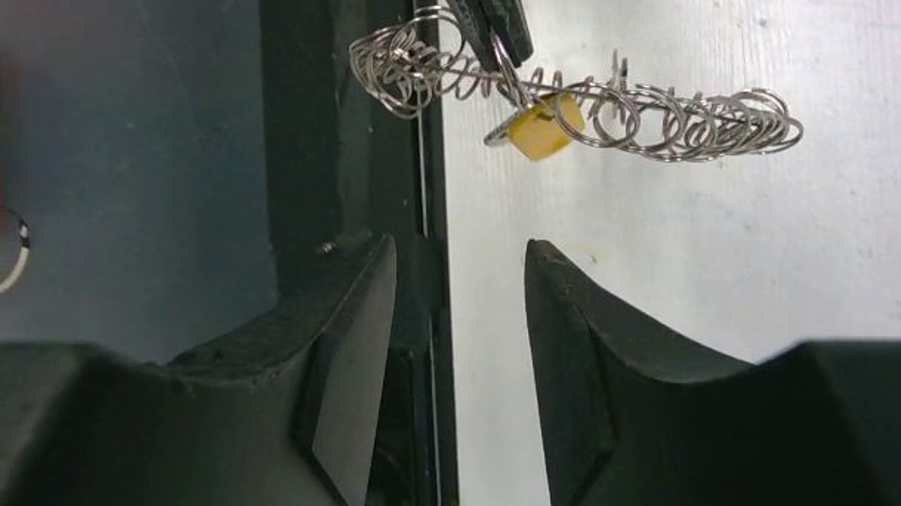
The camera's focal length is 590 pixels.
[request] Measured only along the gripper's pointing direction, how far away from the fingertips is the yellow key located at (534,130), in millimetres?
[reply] The yellow key located at (534,130): 26 millimetres.
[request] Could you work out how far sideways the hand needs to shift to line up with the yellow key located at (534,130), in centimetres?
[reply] It comes to 2 centimetres to the right.
